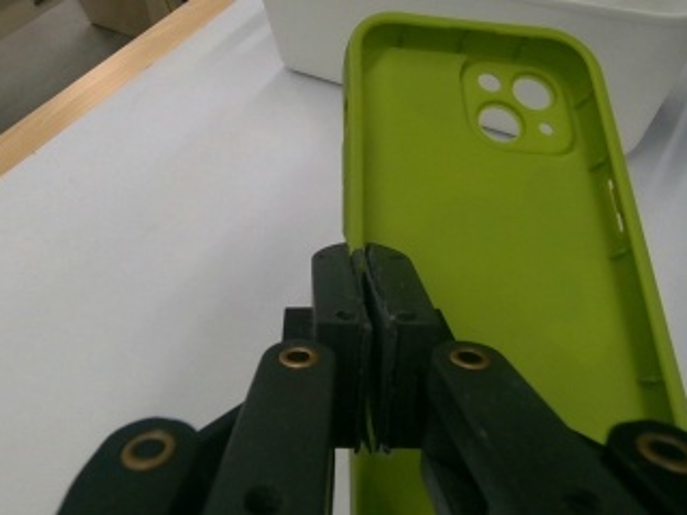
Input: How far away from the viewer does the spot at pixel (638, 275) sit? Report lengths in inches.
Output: Approximately 4.2 in.
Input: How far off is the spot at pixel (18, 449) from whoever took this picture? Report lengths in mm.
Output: Approximately 224 mm.
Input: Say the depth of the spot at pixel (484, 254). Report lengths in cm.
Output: Approximately 10.8 cm.
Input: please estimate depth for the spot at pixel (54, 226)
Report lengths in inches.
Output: Approximately 12.3 in.
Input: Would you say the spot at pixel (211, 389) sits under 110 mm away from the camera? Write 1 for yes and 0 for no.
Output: 0
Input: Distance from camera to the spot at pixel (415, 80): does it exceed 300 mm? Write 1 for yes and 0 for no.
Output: 0
